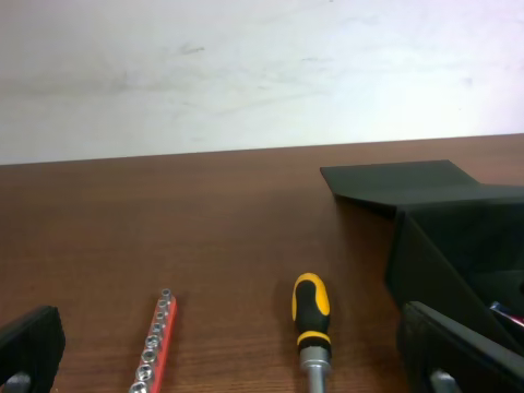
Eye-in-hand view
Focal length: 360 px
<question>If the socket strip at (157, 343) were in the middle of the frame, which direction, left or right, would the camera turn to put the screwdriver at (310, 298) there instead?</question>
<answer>right</answer>
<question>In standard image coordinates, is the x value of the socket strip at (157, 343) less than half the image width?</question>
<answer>yes</answer>
